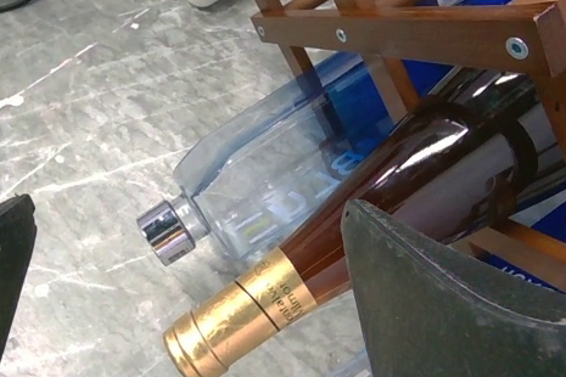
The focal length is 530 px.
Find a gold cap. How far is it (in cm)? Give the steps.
Position in the image: (219, 331)
Edges: (175, 364), (298, 276)
Size in the image = √((298 - 175)² + (364 - 276)²) = 151 px
Real size ≈ 6.0 cm
Distance from the camera = focal length · real size / size in the image = 530 · 6.0 / 151 = 21.1 cm
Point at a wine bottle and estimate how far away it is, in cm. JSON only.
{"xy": [466, 163], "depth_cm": 21.4}
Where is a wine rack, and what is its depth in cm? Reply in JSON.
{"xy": [527, 38], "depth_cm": 15.3}
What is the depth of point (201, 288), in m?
0.37
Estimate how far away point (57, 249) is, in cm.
39.7
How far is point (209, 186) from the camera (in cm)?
28.8
